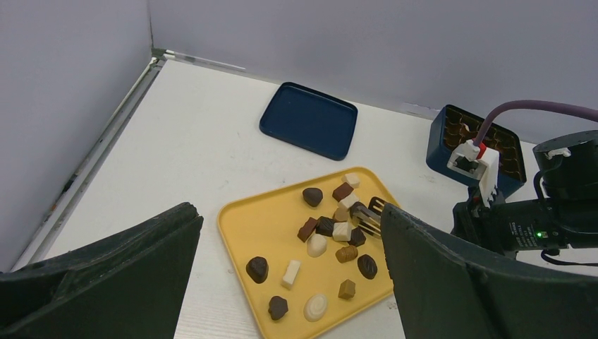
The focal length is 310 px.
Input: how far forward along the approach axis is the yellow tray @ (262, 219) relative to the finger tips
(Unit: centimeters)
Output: Approximately 16.3 centimeters.
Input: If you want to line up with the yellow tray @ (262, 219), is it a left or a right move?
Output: Confirmed: left.
